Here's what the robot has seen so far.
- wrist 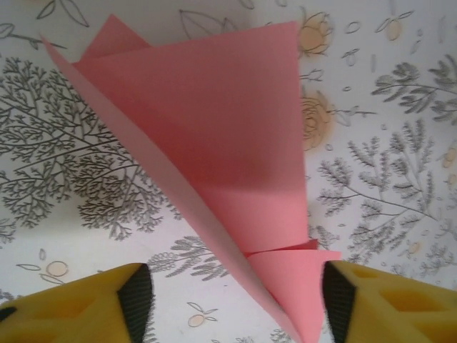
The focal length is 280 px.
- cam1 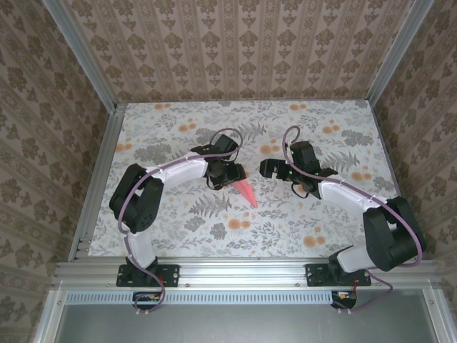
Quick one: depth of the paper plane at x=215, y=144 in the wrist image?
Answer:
About 0.110 m.
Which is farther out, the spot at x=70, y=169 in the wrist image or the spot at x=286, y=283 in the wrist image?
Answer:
The spot at x=286, y=283 in the wrist image.
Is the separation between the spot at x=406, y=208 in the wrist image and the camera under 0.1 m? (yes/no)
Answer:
No.
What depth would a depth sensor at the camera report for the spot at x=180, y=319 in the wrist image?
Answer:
About 0.142 m.
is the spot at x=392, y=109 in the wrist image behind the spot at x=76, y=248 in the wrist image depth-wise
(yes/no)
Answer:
Yes.
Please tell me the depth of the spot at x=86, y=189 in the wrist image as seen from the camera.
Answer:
About 0.107 m.
